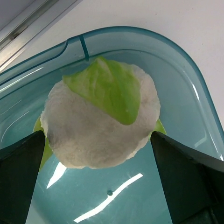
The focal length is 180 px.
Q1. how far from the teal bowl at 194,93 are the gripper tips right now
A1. Around 160 millimetres to the teal bowl at 194,93.

